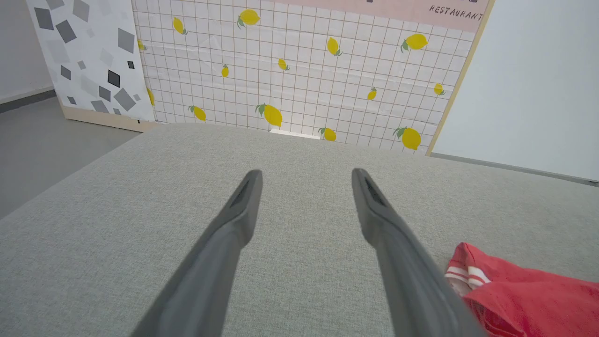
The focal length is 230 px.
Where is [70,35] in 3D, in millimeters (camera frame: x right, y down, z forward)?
(-984, -540, 920)

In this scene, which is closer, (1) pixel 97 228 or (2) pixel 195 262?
(2) pixel 195 262

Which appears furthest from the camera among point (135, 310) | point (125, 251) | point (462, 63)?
point (462, 63)

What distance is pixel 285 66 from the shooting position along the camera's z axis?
879 millimetres

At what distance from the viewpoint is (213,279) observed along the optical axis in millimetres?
62

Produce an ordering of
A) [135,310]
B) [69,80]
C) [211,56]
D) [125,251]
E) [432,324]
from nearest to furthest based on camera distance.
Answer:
[432,324], [135,310], [125,251], [211,56], [69,80]

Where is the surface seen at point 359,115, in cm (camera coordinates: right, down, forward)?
(24.9, -18.7, 93.7)

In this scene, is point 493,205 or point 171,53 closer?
point 493,205

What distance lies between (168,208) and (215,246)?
23.7 cm

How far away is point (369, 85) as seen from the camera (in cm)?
87.0

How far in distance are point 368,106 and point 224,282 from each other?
3.056ft

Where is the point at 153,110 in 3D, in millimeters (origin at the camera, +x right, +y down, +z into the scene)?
(-695, -240, 1075)

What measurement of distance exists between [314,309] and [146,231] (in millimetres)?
188

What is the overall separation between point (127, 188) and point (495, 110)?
1354 millimetres

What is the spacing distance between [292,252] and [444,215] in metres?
0.209

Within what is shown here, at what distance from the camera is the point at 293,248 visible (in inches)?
9.18

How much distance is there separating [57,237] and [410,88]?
98.7 cm

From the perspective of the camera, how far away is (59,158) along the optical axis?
0.940 m

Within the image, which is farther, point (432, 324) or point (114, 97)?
point (114, 97)

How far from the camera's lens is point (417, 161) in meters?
0.436

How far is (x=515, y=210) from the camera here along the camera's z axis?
0.322 meters

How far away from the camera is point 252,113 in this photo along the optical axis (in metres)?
1.004

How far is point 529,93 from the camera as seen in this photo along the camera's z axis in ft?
3.119
